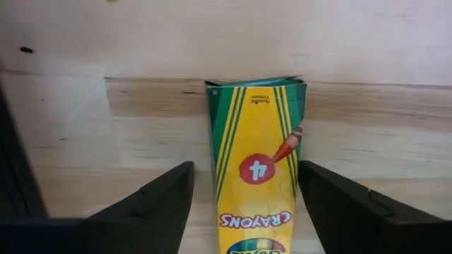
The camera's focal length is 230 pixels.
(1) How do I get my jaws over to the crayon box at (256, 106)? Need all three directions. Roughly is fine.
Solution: Head 0 centimetres right, 3 centimetres up and 1 centimetre back.
